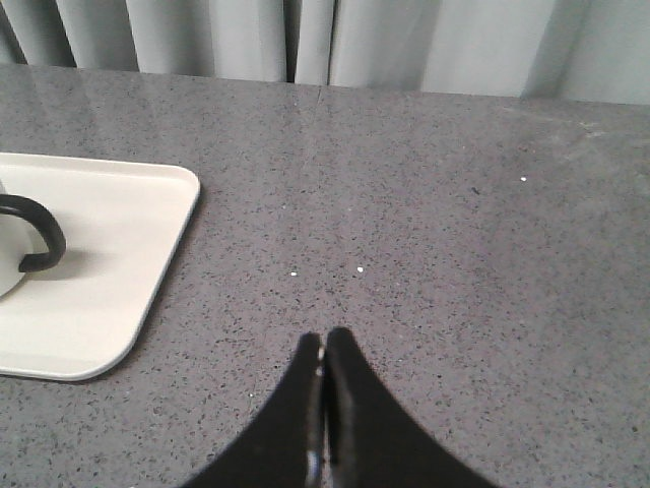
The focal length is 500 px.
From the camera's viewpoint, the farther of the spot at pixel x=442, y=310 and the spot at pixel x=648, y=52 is the spot at pixel x=648, y=52.
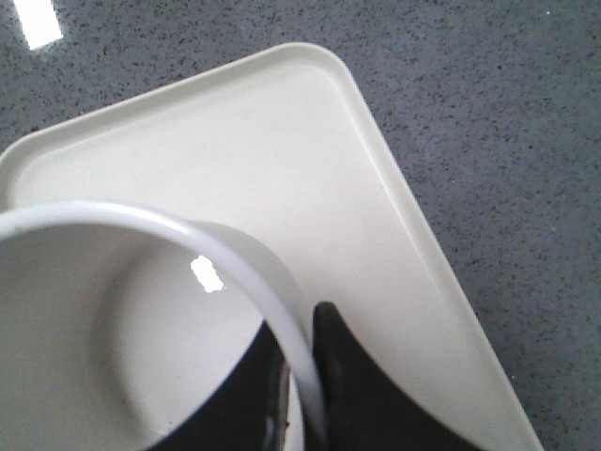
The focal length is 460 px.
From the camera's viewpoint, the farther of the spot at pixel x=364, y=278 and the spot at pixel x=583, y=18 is the spot at pixel x=583, y=18.
